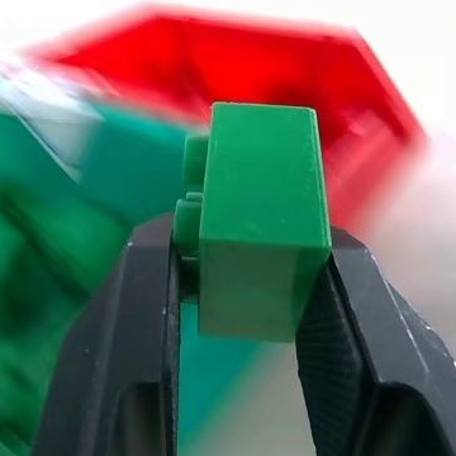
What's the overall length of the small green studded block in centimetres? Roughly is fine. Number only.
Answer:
4
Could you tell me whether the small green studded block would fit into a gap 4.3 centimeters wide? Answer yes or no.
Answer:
Yes.
